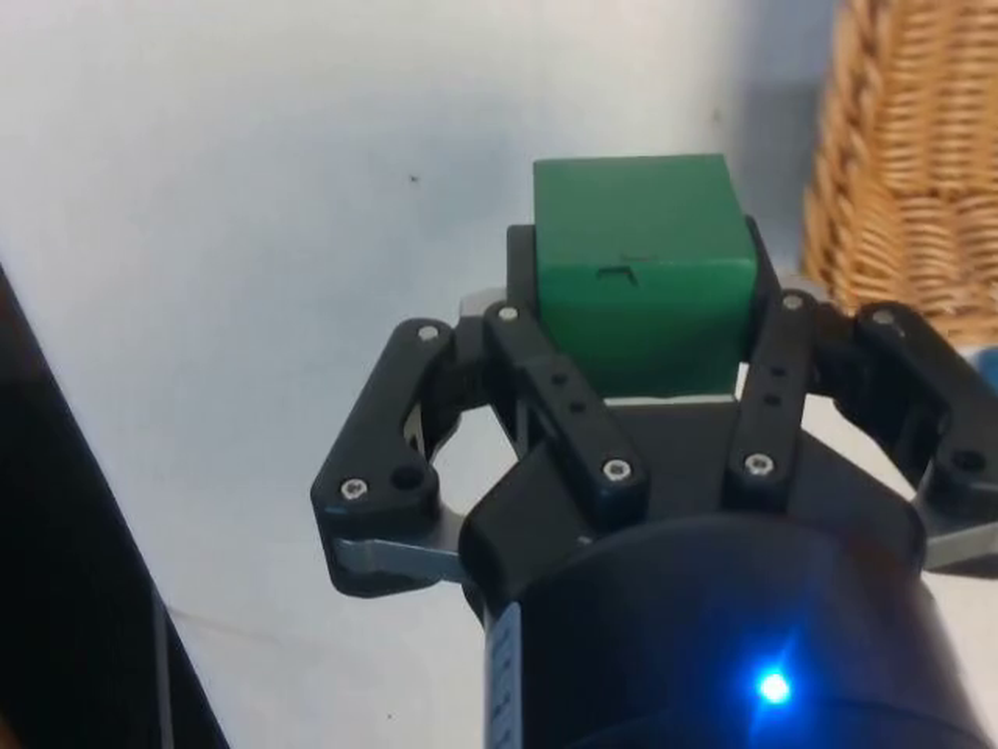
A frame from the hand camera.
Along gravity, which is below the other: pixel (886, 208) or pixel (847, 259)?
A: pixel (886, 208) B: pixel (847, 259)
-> A
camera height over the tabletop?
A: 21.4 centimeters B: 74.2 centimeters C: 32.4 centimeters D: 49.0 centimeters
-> C
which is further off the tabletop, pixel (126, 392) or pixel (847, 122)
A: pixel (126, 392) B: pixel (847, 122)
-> B
